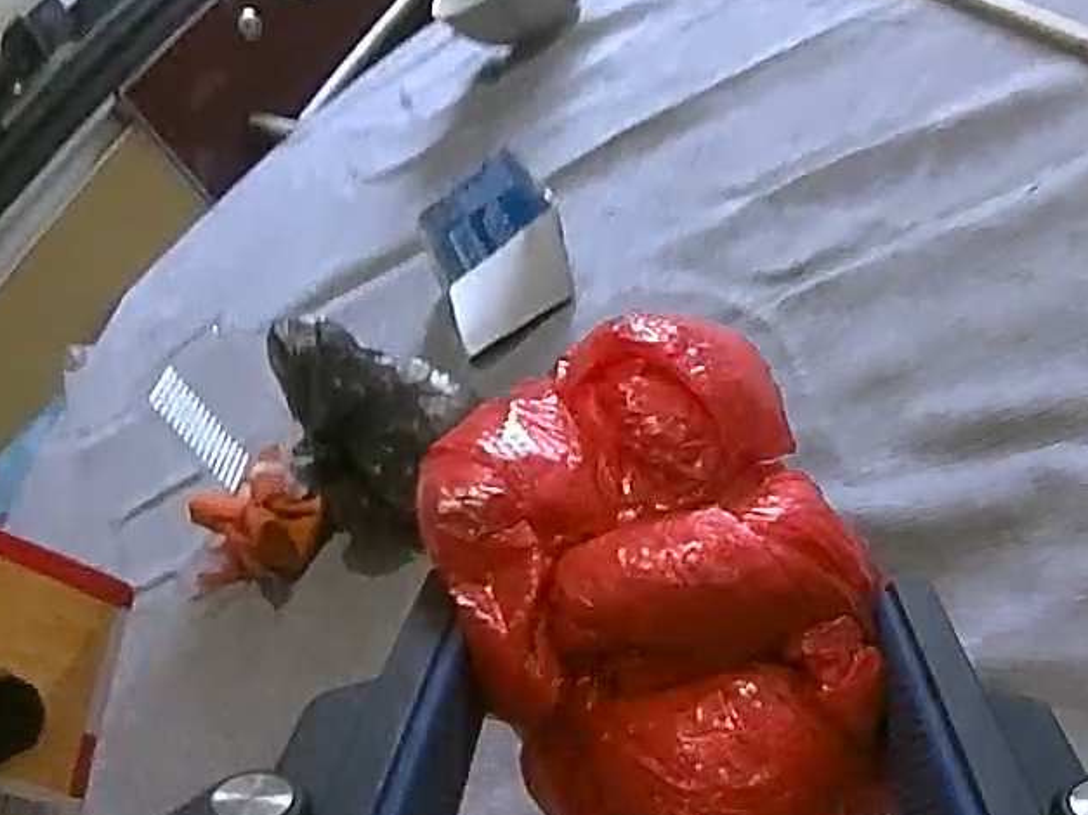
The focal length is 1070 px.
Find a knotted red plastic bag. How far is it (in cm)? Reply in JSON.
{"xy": [663, 599], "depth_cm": 10.5}
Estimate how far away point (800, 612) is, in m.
0.107
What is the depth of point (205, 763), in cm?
35.0
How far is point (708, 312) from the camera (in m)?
0.388
